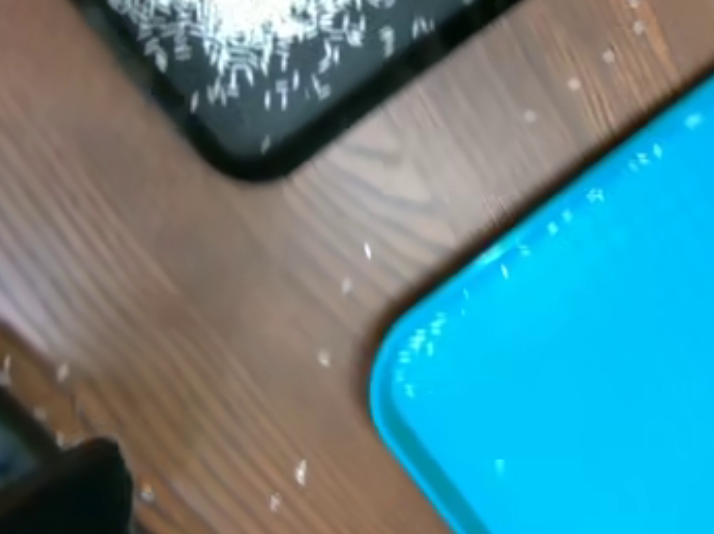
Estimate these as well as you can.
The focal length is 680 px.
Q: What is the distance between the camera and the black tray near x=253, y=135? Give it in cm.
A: 30.3
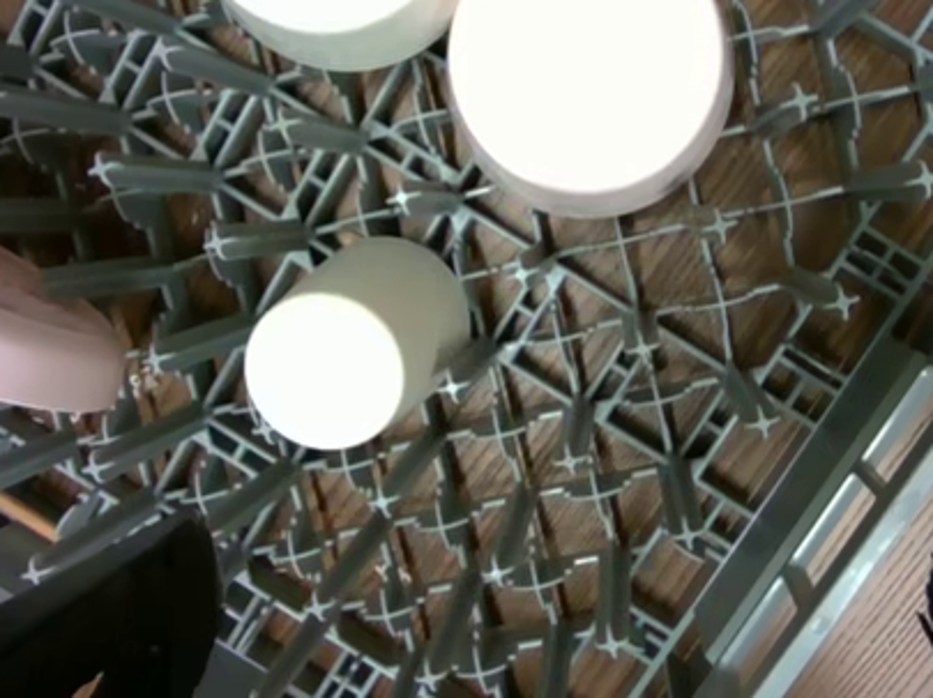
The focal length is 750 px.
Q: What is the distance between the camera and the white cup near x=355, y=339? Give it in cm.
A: 25.7
